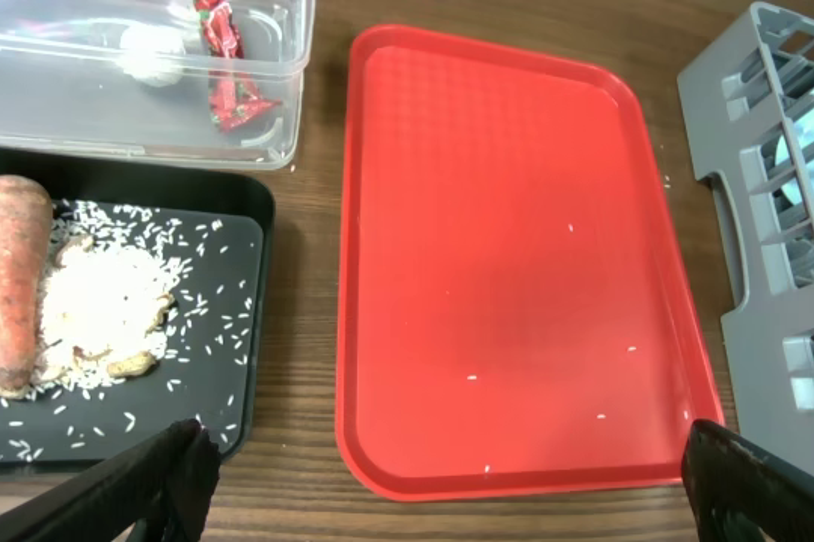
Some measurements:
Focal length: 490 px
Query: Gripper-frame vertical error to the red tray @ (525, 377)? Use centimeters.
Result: down: 15.9 cm
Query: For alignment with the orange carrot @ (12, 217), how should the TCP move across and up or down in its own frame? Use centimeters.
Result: left: 25.6 cm, down: 2.3 cm
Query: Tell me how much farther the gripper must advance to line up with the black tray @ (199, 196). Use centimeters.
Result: 25.3 cm
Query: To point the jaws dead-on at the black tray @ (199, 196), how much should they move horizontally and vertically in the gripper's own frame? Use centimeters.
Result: left: 17.2 cm, down: 2.8 cm
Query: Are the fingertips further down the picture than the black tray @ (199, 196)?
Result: yes
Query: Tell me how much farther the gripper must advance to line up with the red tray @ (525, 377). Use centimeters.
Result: 22.3 cm
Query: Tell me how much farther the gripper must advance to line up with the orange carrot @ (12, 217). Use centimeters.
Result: 19.7 cm
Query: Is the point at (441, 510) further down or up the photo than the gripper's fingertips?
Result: down
